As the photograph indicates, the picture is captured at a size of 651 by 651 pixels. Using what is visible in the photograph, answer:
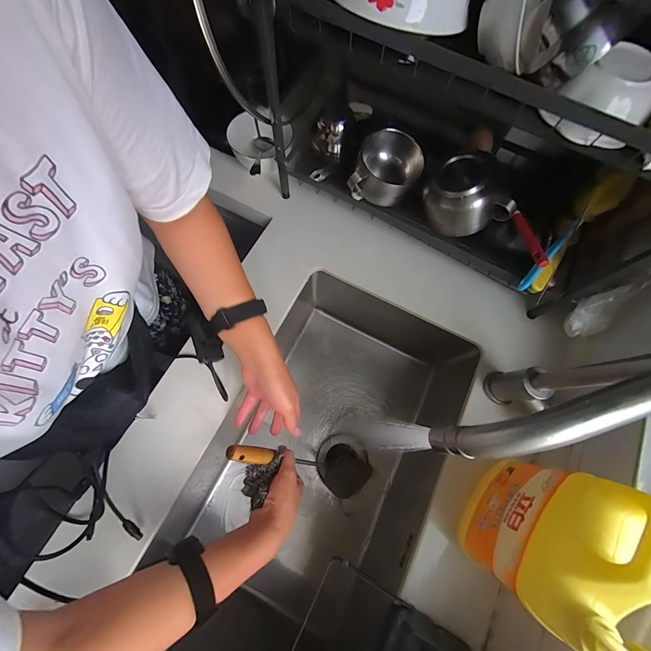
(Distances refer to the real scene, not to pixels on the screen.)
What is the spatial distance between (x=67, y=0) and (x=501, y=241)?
0.56 m

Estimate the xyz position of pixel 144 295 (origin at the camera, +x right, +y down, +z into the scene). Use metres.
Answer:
(-0.283, -0.046, 0.458)

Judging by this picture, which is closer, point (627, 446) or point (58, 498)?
point (627, 446)

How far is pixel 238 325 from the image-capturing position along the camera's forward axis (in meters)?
0.37

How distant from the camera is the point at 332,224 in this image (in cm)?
58.9

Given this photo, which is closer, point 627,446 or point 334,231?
point 627,446

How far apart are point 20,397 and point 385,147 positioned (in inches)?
22.34

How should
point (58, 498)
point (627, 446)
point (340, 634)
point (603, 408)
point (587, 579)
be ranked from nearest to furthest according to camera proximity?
point (603, 408), point (587, 579), point (627, 446), point (58, 498), point (340, 634)

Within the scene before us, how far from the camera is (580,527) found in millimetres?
280

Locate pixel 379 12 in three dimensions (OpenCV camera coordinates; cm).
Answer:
(5.0, -28.7, 26.9)

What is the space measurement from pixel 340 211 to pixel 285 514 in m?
0.53

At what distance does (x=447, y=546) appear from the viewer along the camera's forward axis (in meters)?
0.46

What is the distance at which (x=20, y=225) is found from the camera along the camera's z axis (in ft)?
0.62

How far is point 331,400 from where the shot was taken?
2.265ft

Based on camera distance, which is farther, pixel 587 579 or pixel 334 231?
pixel 334 231

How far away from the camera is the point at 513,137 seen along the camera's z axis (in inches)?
21.16

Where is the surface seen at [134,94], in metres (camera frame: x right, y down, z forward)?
(-0.143, -0.173, 0.220)

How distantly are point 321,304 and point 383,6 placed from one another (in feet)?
1.77

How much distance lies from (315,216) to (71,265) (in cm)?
43.4

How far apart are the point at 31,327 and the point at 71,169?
0.12m

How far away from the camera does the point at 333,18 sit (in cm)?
29.0

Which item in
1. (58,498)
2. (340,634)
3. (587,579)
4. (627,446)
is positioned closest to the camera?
(587,579)

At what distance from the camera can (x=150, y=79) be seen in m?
0.23
